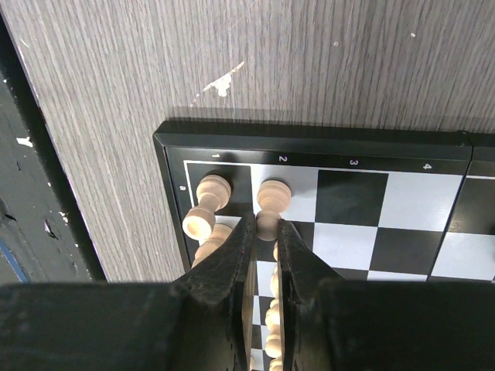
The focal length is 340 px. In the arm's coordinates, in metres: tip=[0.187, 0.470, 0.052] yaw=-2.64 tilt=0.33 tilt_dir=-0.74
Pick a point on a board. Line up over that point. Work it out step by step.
Board: at (415, 204)
Where the gripper would land: (266, 224)
Error right in the picture ≈ 0.069 m
Error up in the picture ≈ 0.003 m
Picture right, in the arm's axes = (cos(yaw), sin(yaw)) = (cos(-2.64), sin(-2.64)) = (-0.877, -0.481)
Picture up, in the arm's axes = (-sin(yaw), cos(yaw)) = (0.481, -0.877)
Move = error right × picture right + error up × picture up = 0.069 × (-0.877, -0.481) + 0.003 × (0.481, -0.877) = (-0.059, -0.036) m
Goal = tip + move = (0.187, 0.470) + (-0.059, -0.036) = (0.128, 0.434) m
Distance to move = √((-0.059)² + (-0.036)²) = 0.069 m
Lined up already (within 0.02 m)? 0.069 ≥ 0.02, so no
